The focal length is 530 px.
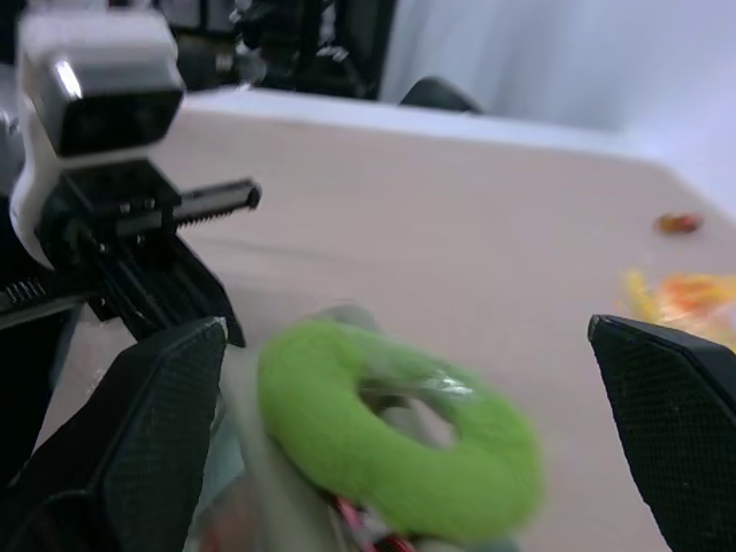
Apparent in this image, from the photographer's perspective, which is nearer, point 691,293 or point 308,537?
point 308,537

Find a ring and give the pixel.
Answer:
(398, 427)

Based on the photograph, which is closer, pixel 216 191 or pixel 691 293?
pixel 216 191

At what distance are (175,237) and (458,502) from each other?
0.144 m

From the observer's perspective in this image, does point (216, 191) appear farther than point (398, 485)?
Yes

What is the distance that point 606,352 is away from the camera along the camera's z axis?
3.91 inches

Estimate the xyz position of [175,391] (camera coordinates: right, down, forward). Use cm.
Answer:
(-2.8, 1.7, 7.8)

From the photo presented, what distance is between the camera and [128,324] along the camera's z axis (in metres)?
0.183

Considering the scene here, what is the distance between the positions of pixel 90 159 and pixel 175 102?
40mm

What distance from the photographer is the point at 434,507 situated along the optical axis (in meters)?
0.122

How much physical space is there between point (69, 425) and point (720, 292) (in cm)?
51.9

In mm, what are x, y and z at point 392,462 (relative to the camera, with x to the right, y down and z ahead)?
(6, 44, 127)

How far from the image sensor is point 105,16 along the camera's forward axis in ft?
0.549

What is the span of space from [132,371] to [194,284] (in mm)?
123

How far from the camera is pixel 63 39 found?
159 mm

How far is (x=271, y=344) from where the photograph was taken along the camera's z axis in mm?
149

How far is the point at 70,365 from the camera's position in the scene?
31.7cm

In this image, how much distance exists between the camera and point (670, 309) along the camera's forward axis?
448 millimetres
